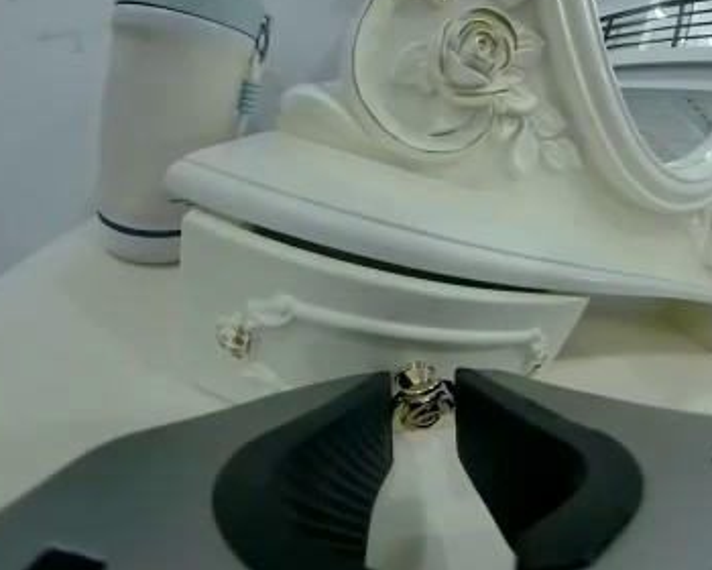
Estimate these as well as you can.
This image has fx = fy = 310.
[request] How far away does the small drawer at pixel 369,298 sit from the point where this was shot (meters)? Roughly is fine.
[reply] 0.11 meters
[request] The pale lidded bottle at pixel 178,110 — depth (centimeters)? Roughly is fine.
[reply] 14 centimeters
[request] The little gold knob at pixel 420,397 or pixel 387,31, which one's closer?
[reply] the little gold knob at pixel 420,397
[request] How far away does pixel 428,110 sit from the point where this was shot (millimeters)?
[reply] 188 millimeters
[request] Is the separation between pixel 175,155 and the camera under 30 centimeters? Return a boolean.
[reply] true
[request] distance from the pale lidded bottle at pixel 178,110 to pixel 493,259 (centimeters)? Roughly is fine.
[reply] 17 centimeters
